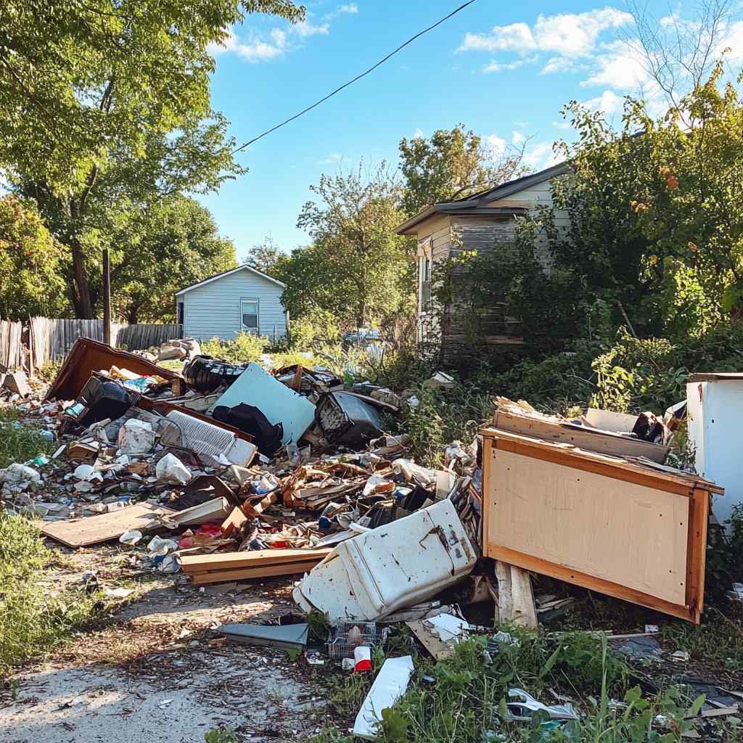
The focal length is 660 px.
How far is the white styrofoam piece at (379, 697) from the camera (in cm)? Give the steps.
Edges: (407, 655), (363, 738)
True size ~ 42.1 cm
Apparent size = sqrt((407 - 363)**2 + (738 - 655)**2) = 94 px
Distance from the camera = focal length * true size / apparent size = 660 * 42.1 / 94 = 295.6 cm
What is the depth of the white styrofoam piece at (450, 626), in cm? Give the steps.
Edges: (426, 625), (470, 625)
True size ~ 23.9 cm
Apparent size = 470 - 426 = 44 px
Distance from the camera = focal length * true size / apparent size = 660 * 23.9 / 44 = 358.5 cm
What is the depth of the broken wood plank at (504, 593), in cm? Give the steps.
Edges: (501, 562), (503, 624)
True size ~ 37.1 cm
Apparent size = sqrt((503 - 501)**2 + (624 - 562)**2) = 62 px
Distance from the camera = focal length * true size / apparent size = 660 * 37.1 / 62 = 394.9 cm
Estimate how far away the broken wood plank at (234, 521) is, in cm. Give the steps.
Edges: (243, 510), (223, 536)
True size ~ 26.9 cm
Apparent size = sqrt((243 - 223)**2 + (536 - 510)**2) = 33 px
Distance from the camera = focal length * true size / apparent size = 660 * 26.9 / 33 = 538.0 cm
